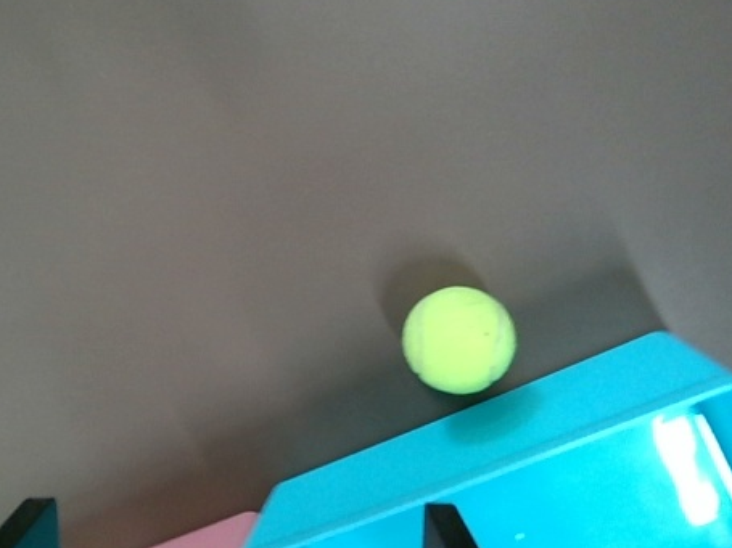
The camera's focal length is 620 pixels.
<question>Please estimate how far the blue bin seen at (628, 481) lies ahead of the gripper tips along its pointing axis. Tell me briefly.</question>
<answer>Approximately 255 mm.</answer>
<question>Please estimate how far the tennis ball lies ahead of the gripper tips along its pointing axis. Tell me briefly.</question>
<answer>Approximately 216 mm.</answer>
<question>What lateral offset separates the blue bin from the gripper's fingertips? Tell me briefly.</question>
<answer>252 mm to the right.</answer>
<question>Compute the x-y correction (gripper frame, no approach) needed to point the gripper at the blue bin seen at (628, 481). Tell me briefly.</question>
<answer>It's 252 mm to the right and 104 mm down.</answer>
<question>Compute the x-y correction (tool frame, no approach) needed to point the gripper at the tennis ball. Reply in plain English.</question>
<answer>116 mm to the right and 8 mm up to line up with the tennis ball.</answer>
